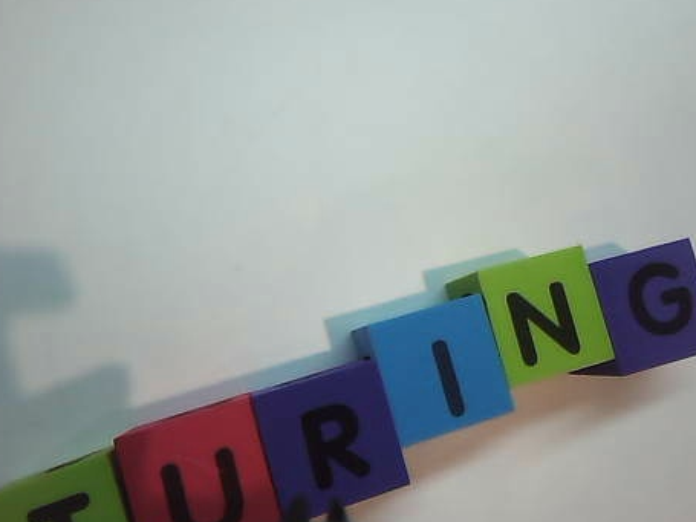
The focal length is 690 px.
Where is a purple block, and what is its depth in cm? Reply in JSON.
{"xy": [325, 423], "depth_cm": 26.9}
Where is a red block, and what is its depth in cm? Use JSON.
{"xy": [195, 469], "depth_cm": 25.8}
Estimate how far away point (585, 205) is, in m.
0.36
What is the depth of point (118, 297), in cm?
31.1
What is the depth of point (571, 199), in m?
0.36
